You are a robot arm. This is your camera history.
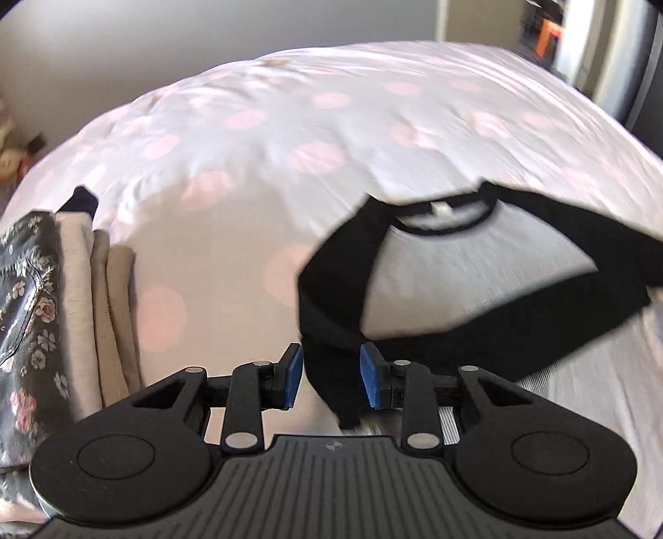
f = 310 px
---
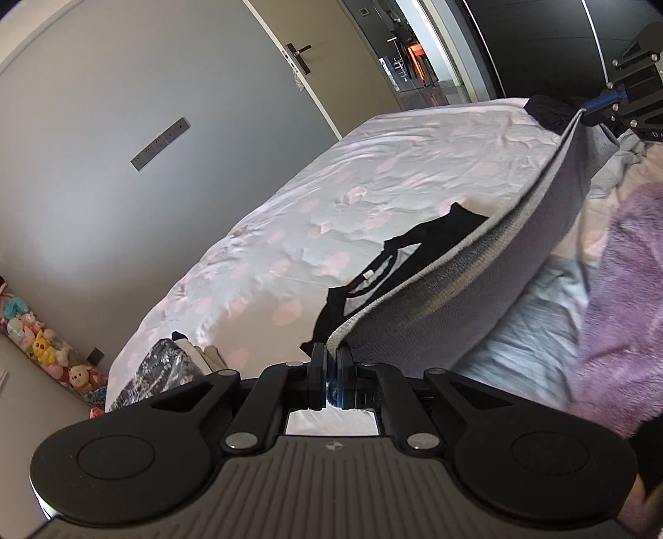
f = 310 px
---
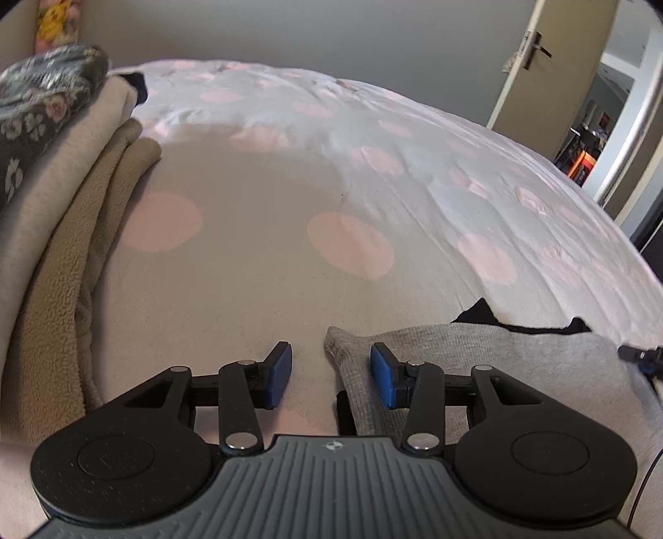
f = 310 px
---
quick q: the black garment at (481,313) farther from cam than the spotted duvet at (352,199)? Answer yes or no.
No.
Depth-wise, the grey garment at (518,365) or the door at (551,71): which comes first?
The grey garment.
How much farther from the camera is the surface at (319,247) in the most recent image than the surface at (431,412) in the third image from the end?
152 millimetres.
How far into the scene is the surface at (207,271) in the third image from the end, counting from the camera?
291 millimetres.
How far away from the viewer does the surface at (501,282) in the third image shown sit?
260 millimetres.
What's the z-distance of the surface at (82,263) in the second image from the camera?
1464 millimetres.
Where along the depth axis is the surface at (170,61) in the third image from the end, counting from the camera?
1057 millimetres.
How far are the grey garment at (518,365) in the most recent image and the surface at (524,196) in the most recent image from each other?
396 millimetres.
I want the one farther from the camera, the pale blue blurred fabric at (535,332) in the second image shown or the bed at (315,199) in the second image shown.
The bed.
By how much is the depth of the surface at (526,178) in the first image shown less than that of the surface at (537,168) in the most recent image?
308 millimetres.
